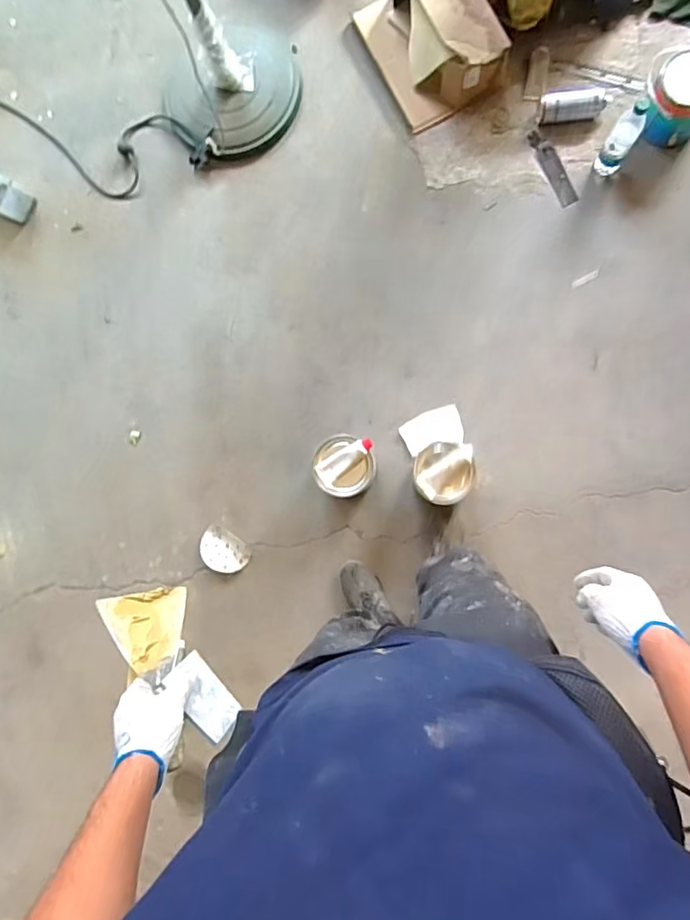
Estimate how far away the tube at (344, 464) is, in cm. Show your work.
Endpoints: (318, 478), (373, 443)
Physical size ≈ 16.0 cm
Apparent size = √((373 - 318)² + (478 - 443)²) = 65 px
Focal length ≈ 510 px
Depth = focal length × physical size / apparent size = 510 × 16.0 / 65 = 125.5 cm
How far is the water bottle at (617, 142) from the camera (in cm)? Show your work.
Endpoints: (646, 98), (599, 176)
Physical size ≈ 24.0 cm
Apparent size = √((646 - 599)² + (176 - 98)²) = 91 px
Depth = focal length × physical size / apparent size = 510 × 24.0 / 91 = 134.5 cm
